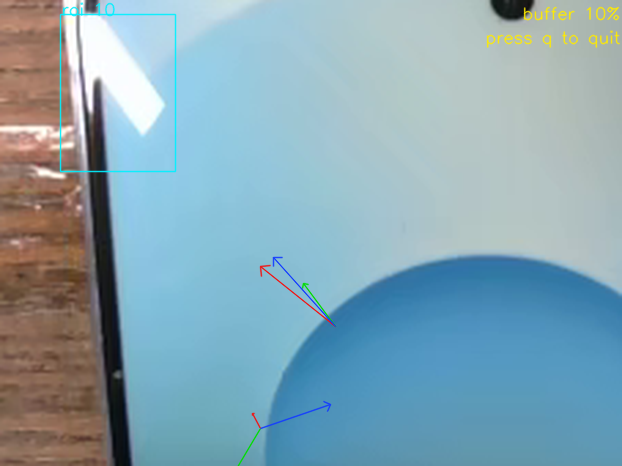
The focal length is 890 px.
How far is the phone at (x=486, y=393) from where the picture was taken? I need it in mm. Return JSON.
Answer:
{"result_mm": 76}
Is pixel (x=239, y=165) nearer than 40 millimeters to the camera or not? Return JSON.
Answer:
{"result": false}
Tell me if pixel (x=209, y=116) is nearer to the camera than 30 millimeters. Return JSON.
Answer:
{"result": false}
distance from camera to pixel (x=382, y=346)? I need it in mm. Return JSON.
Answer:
{"result_mm": 77}
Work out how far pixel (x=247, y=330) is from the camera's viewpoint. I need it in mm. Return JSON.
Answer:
{"result_mm": 78}
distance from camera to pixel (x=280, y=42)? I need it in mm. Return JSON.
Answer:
{"result_mm": 74}
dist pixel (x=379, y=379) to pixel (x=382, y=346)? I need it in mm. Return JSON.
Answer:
{"result_mm": 3}
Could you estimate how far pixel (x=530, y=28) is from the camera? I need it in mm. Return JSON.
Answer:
{"result_mm": 70}
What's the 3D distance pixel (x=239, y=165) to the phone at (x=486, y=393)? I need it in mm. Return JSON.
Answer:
{"result_mm": 28}
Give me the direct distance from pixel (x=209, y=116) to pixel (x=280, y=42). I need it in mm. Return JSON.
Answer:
{"result_mm": 8}
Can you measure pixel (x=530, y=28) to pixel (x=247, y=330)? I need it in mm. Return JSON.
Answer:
{"result_mm": 34}
